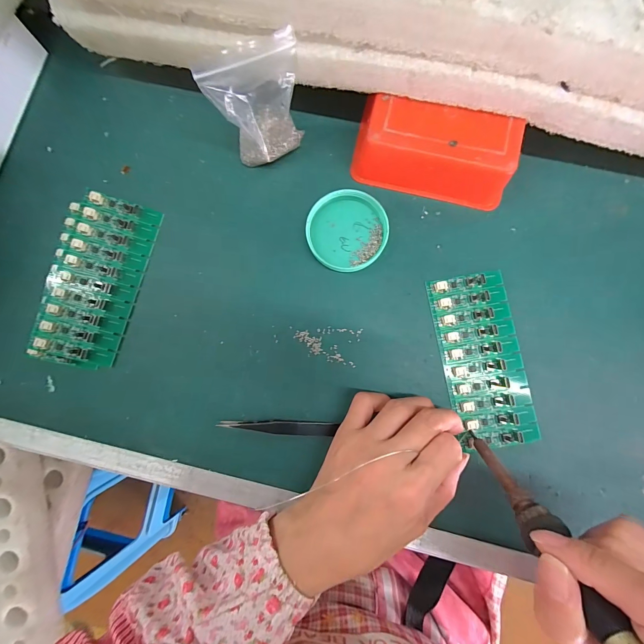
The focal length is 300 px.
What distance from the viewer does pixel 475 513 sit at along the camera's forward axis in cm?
23.3

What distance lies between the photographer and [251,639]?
0.18 metres

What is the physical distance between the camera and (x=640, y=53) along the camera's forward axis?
0.552ft

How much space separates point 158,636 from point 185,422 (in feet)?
0.44

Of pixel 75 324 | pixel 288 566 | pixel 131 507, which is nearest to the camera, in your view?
pixel 288 566

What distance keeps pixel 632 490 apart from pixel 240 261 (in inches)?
14.16

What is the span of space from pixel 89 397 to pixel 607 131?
0.45 metres

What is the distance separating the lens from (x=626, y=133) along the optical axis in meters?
0.22

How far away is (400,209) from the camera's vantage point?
0.859 ft

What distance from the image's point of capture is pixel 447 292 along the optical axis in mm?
252

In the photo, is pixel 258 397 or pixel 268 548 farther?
pixel 258 397

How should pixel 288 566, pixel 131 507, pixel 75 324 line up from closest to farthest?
pixel 288 566 → pixel 75 324 → pixel 131 507

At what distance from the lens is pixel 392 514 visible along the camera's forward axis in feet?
0.58

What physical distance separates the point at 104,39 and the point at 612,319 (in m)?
0.47

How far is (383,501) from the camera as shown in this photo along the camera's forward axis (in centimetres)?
17.9

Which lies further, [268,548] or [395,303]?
[395,303]

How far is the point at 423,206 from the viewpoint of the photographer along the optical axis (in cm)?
26.2

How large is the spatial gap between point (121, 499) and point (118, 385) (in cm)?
97.4

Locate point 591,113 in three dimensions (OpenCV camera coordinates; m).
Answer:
(0.182, -0.141, 0.205)

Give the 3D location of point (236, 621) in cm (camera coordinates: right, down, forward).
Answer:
(-5.1, 17.8, 18.0)

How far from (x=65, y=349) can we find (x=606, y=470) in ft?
1.43

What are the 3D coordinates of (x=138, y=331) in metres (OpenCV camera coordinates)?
(-0.156, 0.008, 0.258)

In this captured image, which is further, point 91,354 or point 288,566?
point 91,354
